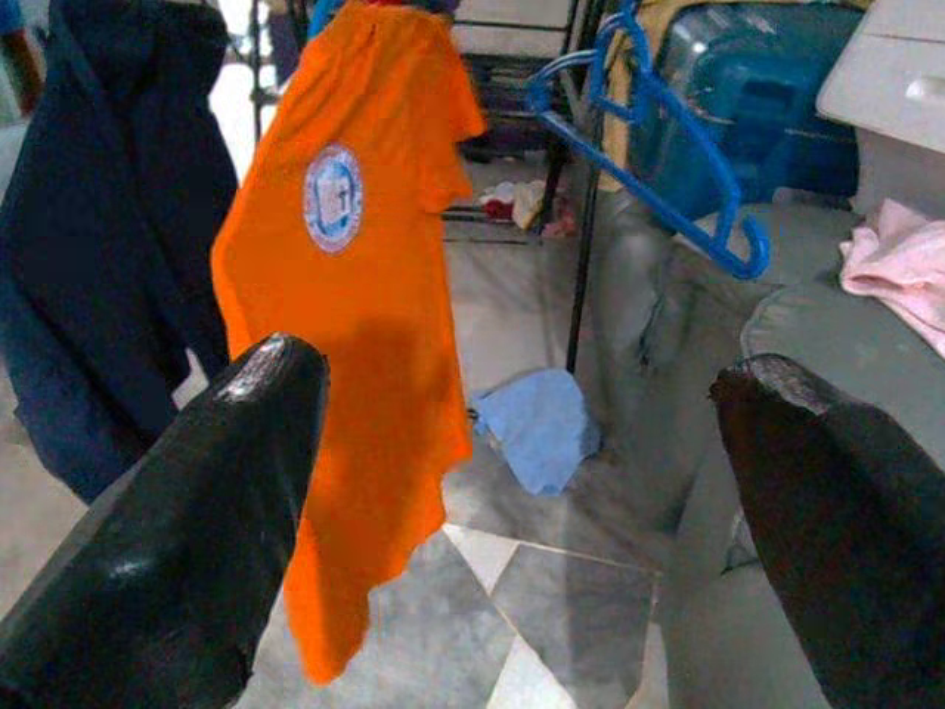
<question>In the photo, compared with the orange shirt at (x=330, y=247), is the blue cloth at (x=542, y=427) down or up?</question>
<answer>down</answer>
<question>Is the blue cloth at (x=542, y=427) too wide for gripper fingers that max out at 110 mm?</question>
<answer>yes</answer>
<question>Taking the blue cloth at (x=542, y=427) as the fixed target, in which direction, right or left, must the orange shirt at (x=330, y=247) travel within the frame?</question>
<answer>right</answer>
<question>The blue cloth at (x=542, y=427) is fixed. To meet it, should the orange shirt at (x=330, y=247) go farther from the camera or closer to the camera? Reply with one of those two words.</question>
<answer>farther</answer>
